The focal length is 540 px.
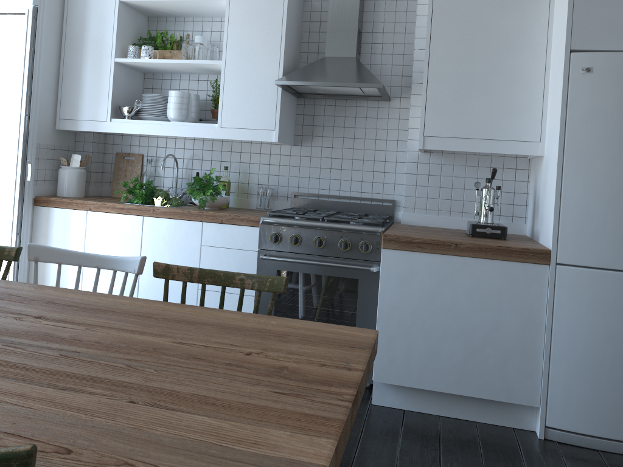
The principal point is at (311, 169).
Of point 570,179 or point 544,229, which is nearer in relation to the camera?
point 570,179

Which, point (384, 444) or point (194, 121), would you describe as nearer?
point (384, 444)

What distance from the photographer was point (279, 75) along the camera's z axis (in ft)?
10.8

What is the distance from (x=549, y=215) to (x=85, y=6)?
3148 mm

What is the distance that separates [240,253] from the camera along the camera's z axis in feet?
10.5

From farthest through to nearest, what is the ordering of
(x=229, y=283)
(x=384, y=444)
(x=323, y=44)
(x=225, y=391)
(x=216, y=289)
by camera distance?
(x=323, y=44) → (x=216, y=289) → (x=384, y=444) → (x=229, y=283) → (x=225, y=391)

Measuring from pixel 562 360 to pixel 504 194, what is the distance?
1040 millimetres

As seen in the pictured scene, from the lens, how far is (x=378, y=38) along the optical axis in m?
3.54

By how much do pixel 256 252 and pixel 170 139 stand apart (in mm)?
1210

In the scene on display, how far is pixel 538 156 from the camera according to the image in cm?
289

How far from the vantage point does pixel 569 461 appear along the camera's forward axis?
2298 millimetres

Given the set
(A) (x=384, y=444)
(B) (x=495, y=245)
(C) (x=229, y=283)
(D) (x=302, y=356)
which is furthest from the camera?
(B) (x=495, y=245)

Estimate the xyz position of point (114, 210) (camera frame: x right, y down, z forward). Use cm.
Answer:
(-124, 25, 338)

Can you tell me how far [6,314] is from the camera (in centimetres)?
146

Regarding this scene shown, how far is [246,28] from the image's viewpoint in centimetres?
334

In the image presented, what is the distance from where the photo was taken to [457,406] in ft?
8.66

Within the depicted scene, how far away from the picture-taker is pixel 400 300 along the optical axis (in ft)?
8.68

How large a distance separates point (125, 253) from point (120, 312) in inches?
75.2

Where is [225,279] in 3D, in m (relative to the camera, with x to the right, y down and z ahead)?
(-0.28, 0.36, 1.76)

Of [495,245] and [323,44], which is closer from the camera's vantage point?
[495,245]

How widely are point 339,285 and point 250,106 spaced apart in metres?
1.23

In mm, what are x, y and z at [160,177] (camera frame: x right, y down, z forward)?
(-1088, 55, 3873)

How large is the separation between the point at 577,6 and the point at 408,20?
119 cm
